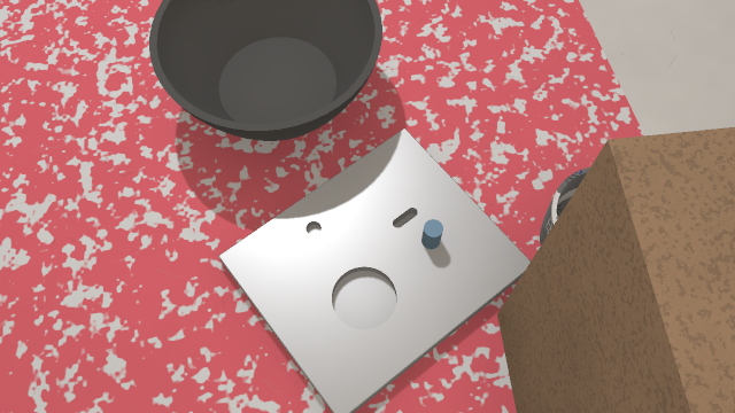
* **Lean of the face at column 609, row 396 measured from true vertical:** 0°
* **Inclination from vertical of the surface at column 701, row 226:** 90°
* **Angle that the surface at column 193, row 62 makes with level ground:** 62°
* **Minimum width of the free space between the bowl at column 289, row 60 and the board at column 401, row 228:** 0.03 m
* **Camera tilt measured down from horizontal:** 65°
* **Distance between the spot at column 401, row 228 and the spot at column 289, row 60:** 0.13 m
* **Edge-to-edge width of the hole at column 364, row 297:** 0.03 m
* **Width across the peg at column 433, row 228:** 0.01 m
